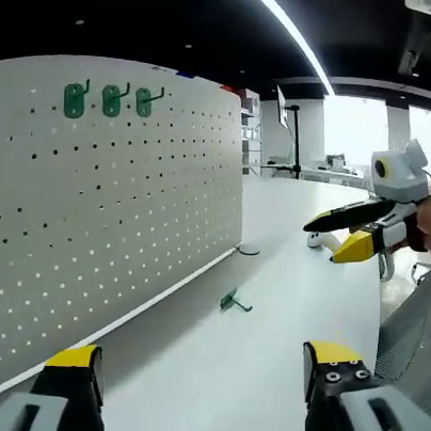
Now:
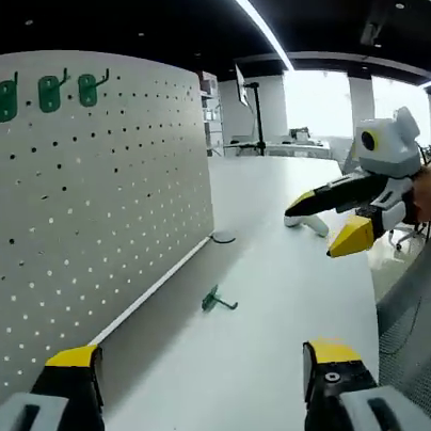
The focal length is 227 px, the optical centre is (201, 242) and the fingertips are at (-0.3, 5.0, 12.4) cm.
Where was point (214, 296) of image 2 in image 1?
[233, 298]
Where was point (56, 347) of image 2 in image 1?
[67, 327]
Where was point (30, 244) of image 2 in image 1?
[61, 231]
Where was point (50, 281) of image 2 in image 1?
[74, 266]
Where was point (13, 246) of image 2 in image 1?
[45, 230]
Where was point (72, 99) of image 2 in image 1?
[130, 109]
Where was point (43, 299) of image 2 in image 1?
[64, 281]
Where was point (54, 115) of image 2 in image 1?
[114, 120]
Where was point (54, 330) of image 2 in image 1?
[70, 311]
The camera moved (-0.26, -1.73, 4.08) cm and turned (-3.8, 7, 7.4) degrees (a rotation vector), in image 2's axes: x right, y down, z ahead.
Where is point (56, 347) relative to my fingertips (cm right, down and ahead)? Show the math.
In image 1: (67, 327)
Lens distortion: too large to triangulate
Depth ≈ 21.1 cm
Right of the camera ≈ -17.7 cm
Down from the camera ≈ 12.7 cm
Offset = (right, down, depth) - fingertips = (-17.7, 12.7, 21.1) - (-0.3, 5.0, 12.4) = (-17.4, 7.7, 8.7) cm
Between the fingers? no
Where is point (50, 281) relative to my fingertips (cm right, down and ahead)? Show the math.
In image 1: (74, 266)
Lens distortion: too large to triangulate
Depth ≈ 20.5 cm
Right of the camera ≈ -16.5 cm
Down from the camera ≈ 4.2 cm
Offset = (right, down, depth) - fingertips = (-16.5, 4.2, 20.5) - (-0.3, 5.0, 12.4) = (-16.2, -0.8, 8.1) cm
Between the fingers? no
